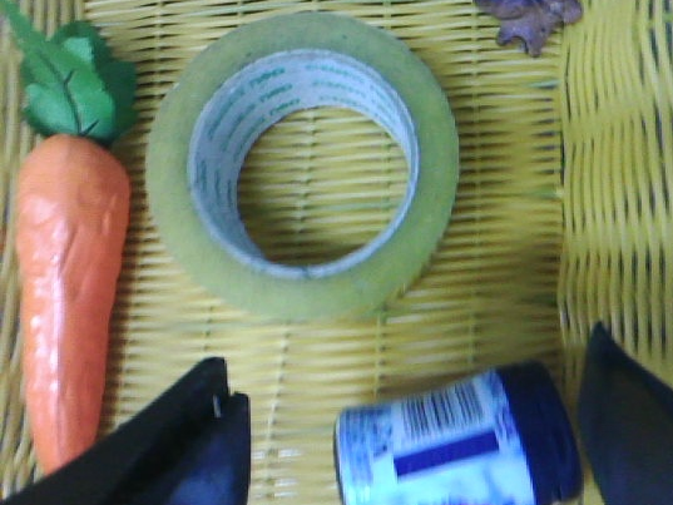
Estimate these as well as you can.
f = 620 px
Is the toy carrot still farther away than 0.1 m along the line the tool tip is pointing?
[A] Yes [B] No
[A] Yes
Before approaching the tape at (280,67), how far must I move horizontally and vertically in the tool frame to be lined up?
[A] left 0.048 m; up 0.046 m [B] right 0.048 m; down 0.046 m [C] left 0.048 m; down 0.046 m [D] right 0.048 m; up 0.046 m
[A] left 0.048 m; up 0.046 m
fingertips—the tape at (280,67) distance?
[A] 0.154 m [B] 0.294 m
[A] 0.154 m
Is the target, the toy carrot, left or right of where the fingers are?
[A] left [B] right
[A] left
